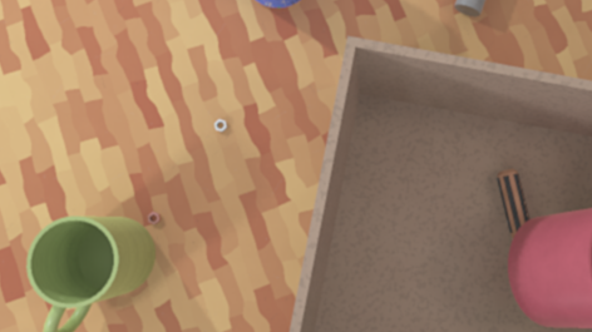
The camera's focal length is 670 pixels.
1. What's the 3D distance the mug at (567, 271) to the point at (591, 135)? In inches, please. Answer in a sentence.
Measured in 3D, the distance from the mug at (567, 271) to the point at (591, 135) is 6.9 inches.
2. What's the 3D distance the point at (542, 34) to the point at (139, 58)? In inches, please. Answer in a sentence.
Measured in 3D, the distance from the point at (542, 34) to the point at (139, 58) is 14.6 inches.
3. What's the 3D distance the point at (425, 20) to the point at (142, 261)? In inches, please. Answer in a sentence.
Measured in 3D, the distance from the point at (425, 20) to the point at (142, 261) is 12.8 inches.
4. What's the 3D distance the point at (384, 243) to the point at (274, 3)? In inches, please. Answer in a sentence.
Measured in 3D, the distance from the point at (384, 243) to the point at (274, 3) is 9.3 inches.
